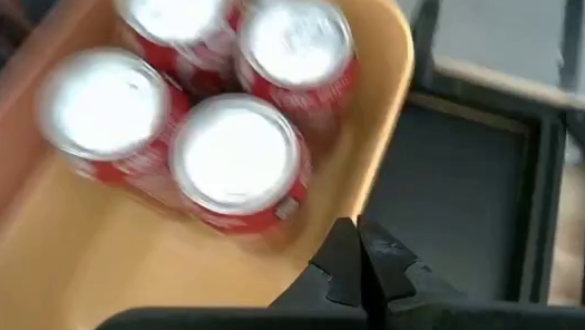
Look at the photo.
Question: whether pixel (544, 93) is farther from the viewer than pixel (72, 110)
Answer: yes

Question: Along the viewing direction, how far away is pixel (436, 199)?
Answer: 26.6 cm

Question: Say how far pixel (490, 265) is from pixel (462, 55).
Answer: 17.0 cm

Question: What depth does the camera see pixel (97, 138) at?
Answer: 15.4 cm

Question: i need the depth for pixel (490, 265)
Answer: 25.0 cm

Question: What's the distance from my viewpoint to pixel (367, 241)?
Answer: 8.6 cm

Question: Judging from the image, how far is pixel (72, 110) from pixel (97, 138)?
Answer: 1.7 cm

